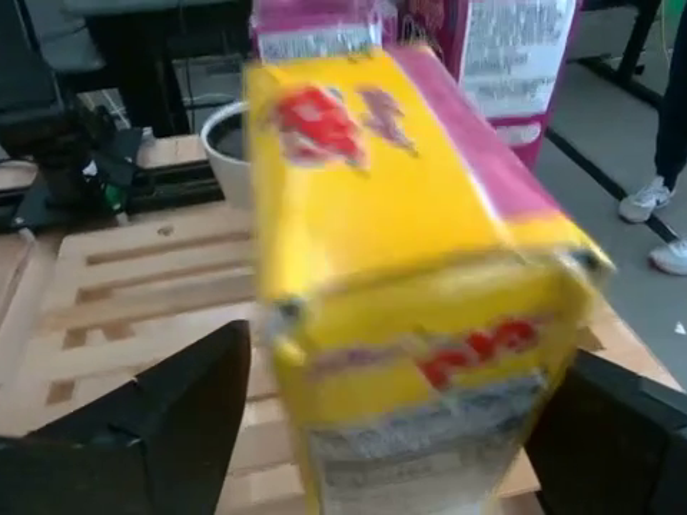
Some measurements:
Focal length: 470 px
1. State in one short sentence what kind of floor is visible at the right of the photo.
It is a plain grey floor with a dark line across it.
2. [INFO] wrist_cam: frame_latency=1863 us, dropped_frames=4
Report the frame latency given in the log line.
The frame latency is 1863 us.
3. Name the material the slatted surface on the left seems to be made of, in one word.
Wood
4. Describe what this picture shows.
A blurry yellow box with pink and red markings is between two dark gripper fingers, with a slatted surface, a white cup and pink packages behind it.
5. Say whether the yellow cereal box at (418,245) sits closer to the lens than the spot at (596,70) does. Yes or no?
yes
